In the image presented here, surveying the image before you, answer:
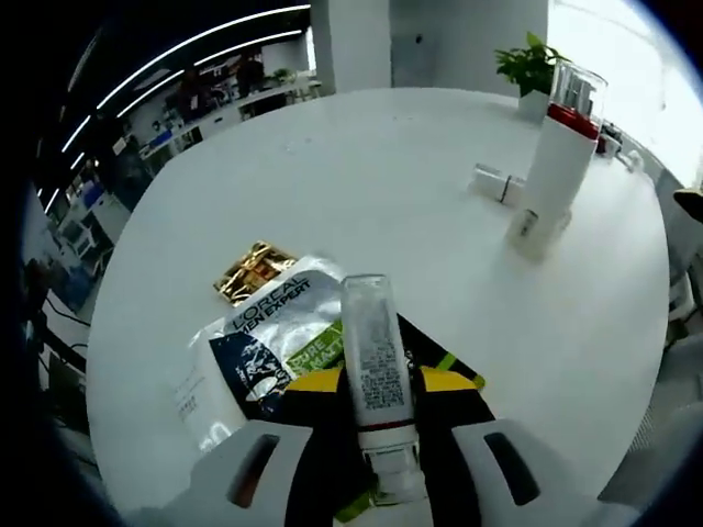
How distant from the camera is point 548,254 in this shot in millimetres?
179

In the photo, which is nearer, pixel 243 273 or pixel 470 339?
pixel 470 339

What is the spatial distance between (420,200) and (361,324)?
0.162 metres

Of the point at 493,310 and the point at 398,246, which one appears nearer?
the point at 493,310

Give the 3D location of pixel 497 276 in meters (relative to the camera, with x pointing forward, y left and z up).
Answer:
(0.167, -0.097, -0.004)

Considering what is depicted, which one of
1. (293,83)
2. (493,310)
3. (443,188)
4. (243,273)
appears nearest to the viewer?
(493,310)

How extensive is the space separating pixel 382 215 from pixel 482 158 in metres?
0.217

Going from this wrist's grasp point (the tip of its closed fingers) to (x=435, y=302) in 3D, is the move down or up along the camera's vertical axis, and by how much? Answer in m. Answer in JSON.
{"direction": "up", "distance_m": 0.028}

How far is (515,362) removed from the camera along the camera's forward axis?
0.406 ft

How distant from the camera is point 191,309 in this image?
0.159 meters

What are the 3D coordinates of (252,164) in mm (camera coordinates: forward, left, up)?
(335, 214, 186)

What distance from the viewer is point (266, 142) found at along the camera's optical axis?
406 millimetres

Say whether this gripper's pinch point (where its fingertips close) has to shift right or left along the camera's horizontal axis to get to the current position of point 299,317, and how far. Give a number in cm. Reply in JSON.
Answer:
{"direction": "left", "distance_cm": 4.8}

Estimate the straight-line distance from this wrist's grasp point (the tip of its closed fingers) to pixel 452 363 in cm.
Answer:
4.9

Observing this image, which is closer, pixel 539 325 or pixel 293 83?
pixel 539 325

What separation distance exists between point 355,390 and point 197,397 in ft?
0.414

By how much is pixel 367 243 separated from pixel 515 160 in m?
0.312

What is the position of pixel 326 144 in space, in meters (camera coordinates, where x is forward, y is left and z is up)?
(0.349, 0.081, 0.215)

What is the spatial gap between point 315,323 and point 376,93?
920 mm

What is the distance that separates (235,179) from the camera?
0.995 feet

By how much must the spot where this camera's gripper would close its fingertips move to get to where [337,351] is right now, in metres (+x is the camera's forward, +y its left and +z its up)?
(0.009, 0.020, 0.001)

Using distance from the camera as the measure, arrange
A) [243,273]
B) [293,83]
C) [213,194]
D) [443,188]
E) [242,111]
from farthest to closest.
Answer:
[293,83]
[242,111]
[213,194]
[443,188]
[243,273]

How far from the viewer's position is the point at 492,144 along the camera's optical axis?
1.143 ft

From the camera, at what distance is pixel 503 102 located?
2.548 feet

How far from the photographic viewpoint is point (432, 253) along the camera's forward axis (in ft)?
0.606

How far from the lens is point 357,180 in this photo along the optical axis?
0.854 feet

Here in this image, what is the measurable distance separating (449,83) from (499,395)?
2.970 metres
